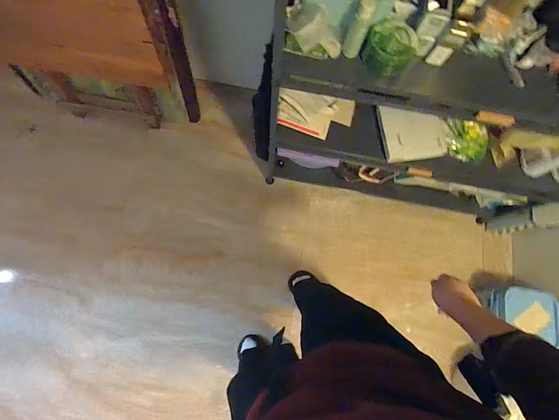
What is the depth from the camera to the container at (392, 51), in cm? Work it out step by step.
Opposite edges: (362, 46), (418, 46)
True span parallel to the image plane ~ 12.1 cm
Span in the image = 418 - 362 = 56 px
Focal length ~ 300 px
Depth = focal length * true span / span in the image = 300 * 12.1 / 56 = 64.8 cm
